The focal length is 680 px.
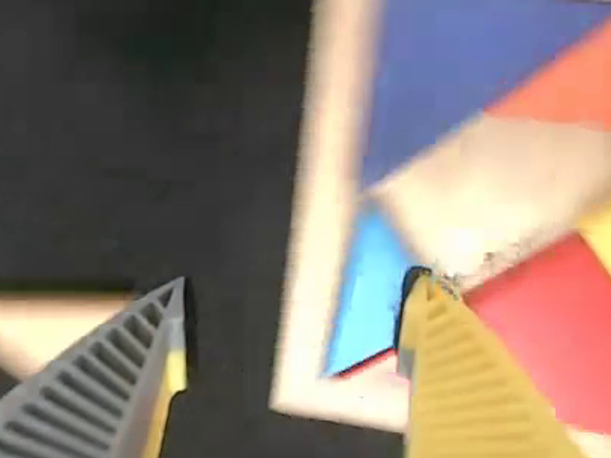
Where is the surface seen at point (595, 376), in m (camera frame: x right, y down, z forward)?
(0.073, 0.037, 0.183)

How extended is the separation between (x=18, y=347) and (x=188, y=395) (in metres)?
0.049

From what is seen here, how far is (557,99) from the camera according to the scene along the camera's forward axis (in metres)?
0.158

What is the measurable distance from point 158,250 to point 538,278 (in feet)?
0.314

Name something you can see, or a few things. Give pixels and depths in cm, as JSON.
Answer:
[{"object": "pale triangle", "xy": [26, 320], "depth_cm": 17.8}]

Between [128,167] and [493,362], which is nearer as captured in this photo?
[493,362]

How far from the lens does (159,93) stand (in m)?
0.159

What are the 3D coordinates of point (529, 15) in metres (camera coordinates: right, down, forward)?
(0.048, -0.046, 0.150)

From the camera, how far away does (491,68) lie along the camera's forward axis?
0.508ft

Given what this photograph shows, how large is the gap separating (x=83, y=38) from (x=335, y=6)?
0.194 ft

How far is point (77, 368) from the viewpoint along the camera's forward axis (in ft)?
0.326

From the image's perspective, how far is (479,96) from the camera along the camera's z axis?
15.7 centimetres

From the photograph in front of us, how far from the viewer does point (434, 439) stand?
0.093 meters

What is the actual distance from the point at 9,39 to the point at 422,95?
0.321 ft

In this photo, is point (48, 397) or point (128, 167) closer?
point (48, 397)

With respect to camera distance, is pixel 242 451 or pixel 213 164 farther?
pixel 242 451

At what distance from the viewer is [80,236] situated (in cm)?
17.5

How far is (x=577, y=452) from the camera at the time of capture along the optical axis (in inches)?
3.54
